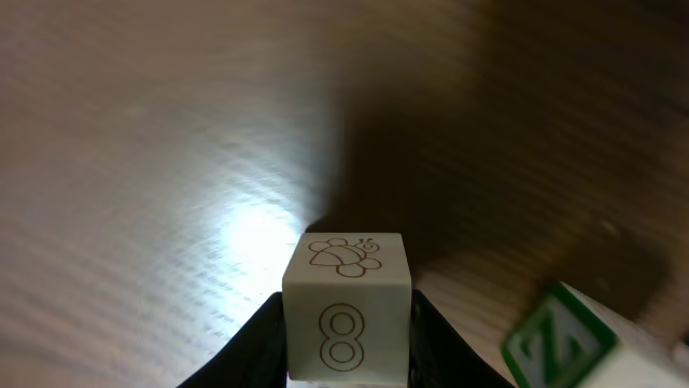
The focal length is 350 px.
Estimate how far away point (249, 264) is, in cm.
11.2
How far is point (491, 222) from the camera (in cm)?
10.3
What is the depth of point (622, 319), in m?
0.103
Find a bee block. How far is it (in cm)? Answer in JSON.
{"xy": [348, 279], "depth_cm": 8.2}
